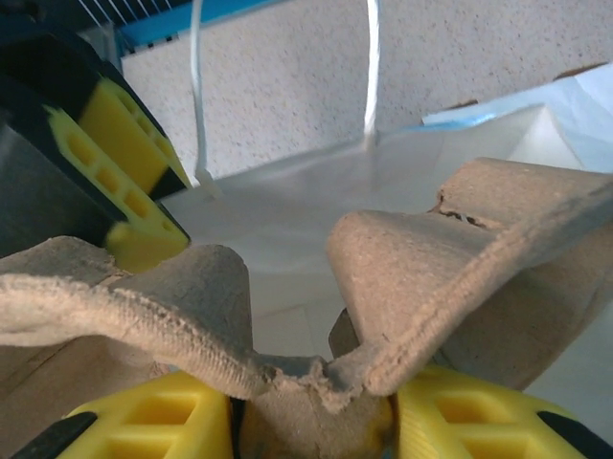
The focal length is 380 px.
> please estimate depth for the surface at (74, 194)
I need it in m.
0.10 metres.
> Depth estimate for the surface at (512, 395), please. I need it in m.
0.07 metres.
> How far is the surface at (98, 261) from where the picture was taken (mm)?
76 millimetres.
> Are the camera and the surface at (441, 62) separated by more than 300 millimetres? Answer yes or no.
Yes.
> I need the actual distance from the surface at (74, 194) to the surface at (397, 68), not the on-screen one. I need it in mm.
456 millimetres.
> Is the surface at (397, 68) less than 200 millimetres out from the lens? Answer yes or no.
No.
